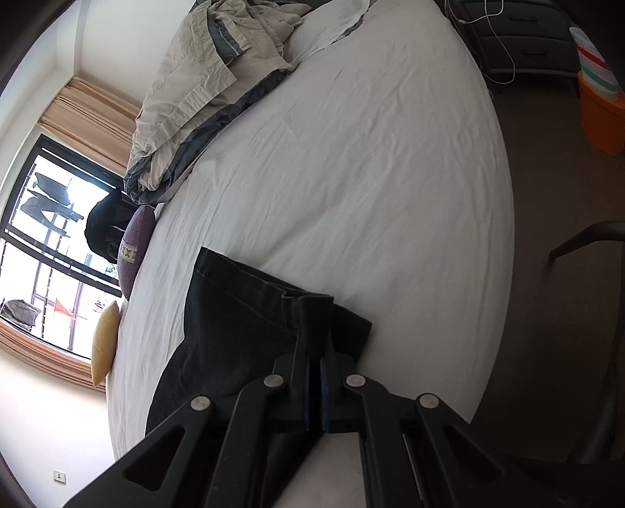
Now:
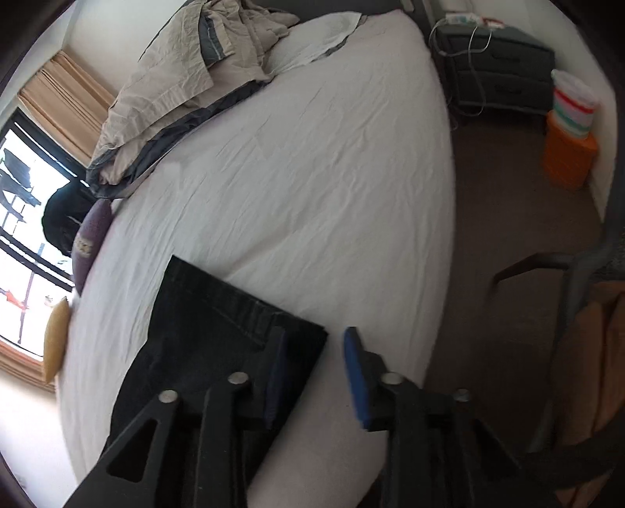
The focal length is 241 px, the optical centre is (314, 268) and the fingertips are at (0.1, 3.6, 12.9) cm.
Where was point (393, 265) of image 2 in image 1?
[451, 233]
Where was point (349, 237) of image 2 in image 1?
[395, 206]
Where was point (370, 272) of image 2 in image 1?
[425, 244]
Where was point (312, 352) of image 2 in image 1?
[357, 345]
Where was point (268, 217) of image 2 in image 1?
[303, 196]
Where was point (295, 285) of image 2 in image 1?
[338, 267]
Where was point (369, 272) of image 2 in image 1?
[424, 244]
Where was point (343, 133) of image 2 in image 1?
[375, 101]
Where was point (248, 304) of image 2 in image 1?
[276, 296]
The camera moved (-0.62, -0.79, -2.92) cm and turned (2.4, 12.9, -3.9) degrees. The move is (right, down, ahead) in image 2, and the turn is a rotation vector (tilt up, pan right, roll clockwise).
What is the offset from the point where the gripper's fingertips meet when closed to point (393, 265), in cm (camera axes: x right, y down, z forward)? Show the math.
In image 1: (451, 233)
Lens distortion: too large to triangulate
Depth by eye ≈ 16.2 cm
Right of the camera ≈ 5.5 cm
Down from the camera ≈ -0.2 cm
From the fingertips = (right, down, depth) − fingertips = (5.5, -0.2, 16.2) − (0.1, 3.6, 12.9) = (5.4, -3.8, 3.3) cm
Between the fingers? no
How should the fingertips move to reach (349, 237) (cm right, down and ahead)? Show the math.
In image 1: (395, 206)
Lens distortion: too large to triangulate
Depth by eye ≈ 18.9 cm
Right of the camera = (x − centre x) × depth / focal length = (349 − 314) × 18.9 / 241 = 2.7 cm
Down from the camera = (y − centre y) × depth / focal length = (237 − 268) × 18.9 / 241 = -2.4 cm
From the fingertips = (right, down, depth) − fingertips = (2.7, -2.4, 18.9) − (0.1, 3.6, 12.9) = (2.6, -6.0, 6.0) cm
Between the fingers? no
